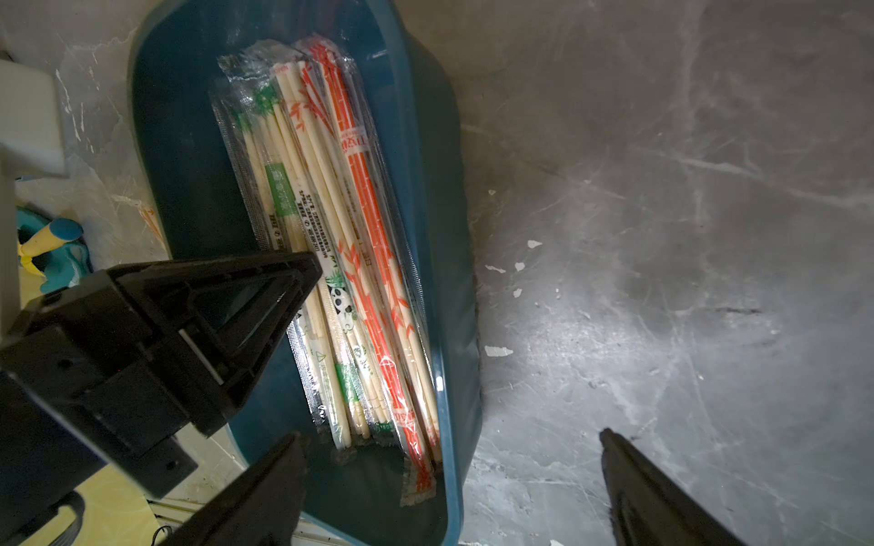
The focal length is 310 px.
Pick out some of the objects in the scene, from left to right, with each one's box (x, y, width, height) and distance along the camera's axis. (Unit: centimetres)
- wrapped disposable chopsticks: [223, 38, 219, 467]; 15.5 cm
- wrapped disposable chopsticks: [225, 76, 151, 374]; 20.7 cm

